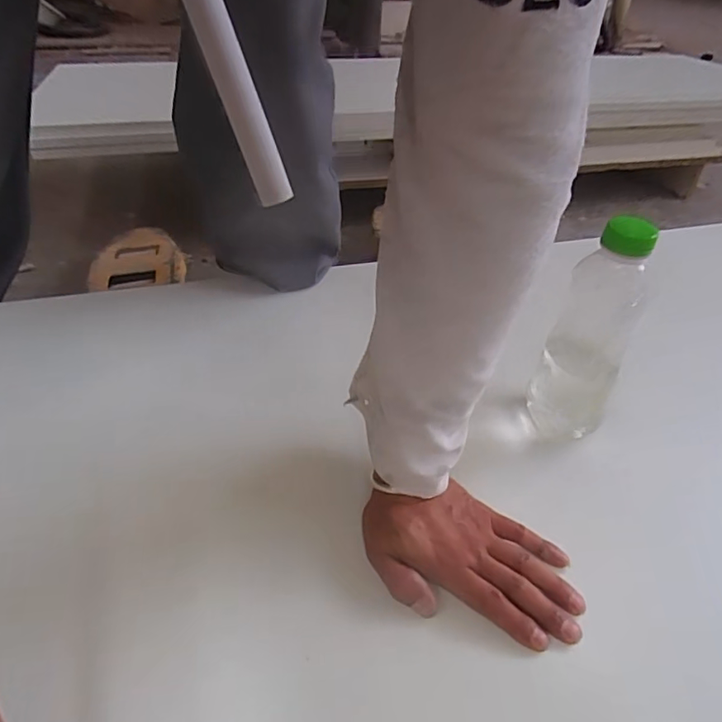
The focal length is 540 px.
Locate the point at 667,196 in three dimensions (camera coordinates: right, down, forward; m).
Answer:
(0.788, -0.424, 1.383)

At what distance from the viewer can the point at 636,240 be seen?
0.432m

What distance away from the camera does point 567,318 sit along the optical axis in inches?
20.26

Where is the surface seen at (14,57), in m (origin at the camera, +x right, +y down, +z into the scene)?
(-0.340, -0.298, 0.525)

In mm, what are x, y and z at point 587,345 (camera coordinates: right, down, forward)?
(209, -14, 496)

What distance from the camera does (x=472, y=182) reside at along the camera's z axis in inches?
12.04

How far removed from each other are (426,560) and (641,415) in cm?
91.3

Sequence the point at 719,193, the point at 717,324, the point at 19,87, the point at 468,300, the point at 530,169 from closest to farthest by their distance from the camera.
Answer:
the point at 530,169 → the point at 468,300 → the point at 19,87 → the point at 717,324 → the point at 719,193

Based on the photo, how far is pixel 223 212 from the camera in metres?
0.664

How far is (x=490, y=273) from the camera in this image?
32.9cm

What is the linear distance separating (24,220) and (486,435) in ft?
2.071

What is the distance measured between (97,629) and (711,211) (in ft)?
5.363

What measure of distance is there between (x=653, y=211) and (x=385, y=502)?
4.290 feet

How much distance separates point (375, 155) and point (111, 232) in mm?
647

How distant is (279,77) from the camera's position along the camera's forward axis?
1.744 feet

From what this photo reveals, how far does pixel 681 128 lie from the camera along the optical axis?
1.540 metres

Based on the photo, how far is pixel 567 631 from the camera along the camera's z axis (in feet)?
1.281

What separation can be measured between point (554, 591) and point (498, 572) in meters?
0.046

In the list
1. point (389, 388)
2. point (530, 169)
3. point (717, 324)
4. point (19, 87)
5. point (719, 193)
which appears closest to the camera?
point (530, 169)

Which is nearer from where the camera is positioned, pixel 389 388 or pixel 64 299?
pixel 389 388

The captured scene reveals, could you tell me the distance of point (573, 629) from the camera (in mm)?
392

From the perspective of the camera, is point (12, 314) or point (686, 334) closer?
point (12, 314)

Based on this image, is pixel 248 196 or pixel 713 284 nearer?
pixel 248 196
